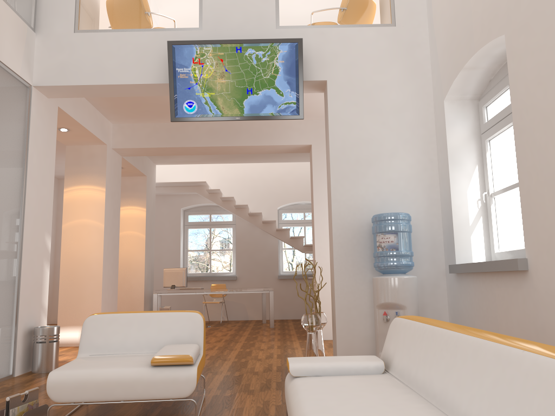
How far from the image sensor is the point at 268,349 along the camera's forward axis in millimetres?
6230

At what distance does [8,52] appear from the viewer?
4697mm

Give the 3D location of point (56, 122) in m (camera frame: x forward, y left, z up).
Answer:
(5.67, 2.61, 1.01)

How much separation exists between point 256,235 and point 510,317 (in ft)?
26.6

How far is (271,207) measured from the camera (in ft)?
37.4

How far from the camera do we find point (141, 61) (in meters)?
5.18

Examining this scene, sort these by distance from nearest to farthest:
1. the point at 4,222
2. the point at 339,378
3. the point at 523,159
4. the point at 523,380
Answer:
1. the point at 523,380
2. the point at 339,378
3. the point at 523,159
4. the point at 4,222

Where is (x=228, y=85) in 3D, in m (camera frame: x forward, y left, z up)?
(4.98, 0.50, 1.27)

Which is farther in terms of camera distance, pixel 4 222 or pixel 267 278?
pixel 267 278

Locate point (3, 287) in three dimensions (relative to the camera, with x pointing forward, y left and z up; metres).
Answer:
(4.56, 2.60, -0.76)

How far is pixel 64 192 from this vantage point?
7.26 meters

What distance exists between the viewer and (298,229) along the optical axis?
1343 centimetres

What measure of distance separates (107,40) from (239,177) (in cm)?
647

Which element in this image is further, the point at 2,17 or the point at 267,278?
the point at 267,278

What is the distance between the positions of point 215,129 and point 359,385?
19.1 feet

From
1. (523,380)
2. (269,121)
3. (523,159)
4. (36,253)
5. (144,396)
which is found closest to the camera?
(523,380)

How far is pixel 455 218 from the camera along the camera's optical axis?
4601 mm

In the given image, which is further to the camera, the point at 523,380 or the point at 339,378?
the point at 339,378

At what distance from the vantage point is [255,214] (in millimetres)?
10371

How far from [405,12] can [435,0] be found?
37cm

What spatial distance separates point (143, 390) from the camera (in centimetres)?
297

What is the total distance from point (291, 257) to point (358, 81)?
864 centimetres

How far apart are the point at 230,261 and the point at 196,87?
28.8ft
